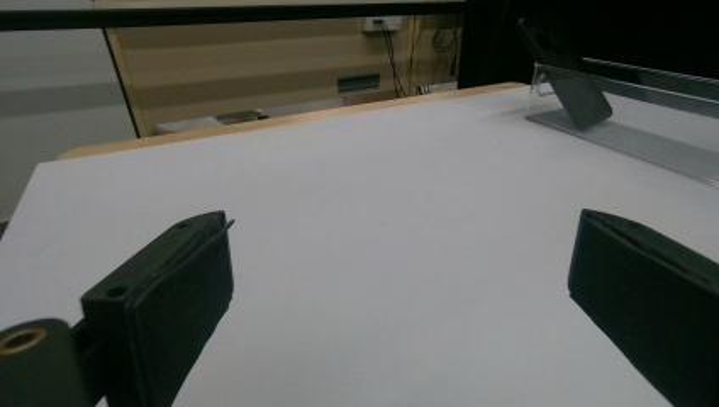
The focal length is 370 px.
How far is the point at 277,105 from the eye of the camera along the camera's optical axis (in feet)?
5.025

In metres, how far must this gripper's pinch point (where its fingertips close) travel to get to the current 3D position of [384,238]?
0.158

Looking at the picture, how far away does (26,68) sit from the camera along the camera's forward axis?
1078mm

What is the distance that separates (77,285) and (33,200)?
145 millimetres

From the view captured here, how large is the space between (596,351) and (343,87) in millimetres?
1570

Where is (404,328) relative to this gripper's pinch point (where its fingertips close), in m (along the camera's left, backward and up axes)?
(-0.014, -0.087, -0.060)

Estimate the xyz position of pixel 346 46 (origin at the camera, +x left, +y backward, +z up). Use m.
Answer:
(0.057, -1.543, 0.661)

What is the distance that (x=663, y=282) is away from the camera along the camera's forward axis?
6.9cm

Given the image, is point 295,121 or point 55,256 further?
point 295,121

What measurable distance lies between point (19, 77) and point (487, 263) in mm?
1435

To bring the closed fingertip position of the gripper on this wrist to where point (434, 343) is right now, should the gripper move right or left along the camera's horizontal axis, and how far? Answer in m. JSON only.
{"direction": "right", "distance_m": 0.029}

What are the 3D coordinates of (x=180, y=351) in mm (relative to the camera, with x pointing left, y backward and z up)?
(34, -68, -28)

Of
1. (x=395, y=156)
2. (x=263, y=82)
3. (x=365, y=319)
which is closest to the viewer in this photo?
(x=365, y=319)

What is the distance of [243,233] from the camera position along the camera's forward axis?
0.275 meters

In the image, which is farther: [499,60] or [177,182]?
[499,60]

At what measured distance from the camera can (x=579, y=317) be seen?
0.206 meters

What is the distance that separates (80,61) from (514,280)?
1408 mm

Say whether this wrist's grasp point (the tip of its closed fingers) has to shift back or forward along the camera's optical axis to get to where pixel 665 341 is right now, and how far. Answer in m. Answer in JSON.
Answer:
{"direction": "back", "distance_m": 0.044}

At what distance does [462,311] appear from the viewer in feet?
0.690

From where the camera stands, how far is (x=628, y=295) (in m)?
0.077

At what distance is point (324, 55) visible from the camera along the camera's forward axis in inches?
59.77

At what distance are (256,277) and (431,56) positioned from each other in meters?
1.757

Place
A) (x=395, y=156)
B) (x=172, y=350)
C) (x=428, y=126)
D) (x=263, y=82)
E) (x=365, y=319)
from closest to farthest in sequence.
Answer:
1. (x=172, y=350)
2. (x=365, y=319)
3. (x=395, y=156)
4. (x=428, y=126)
5. (x=263, y=82)

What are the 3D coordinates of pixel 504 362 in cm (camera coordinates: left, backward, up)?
(-7.2, -18.2, -7.9)

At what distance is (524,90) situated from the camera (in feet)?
2.097

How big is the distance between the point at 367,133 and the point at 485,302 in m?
0.286
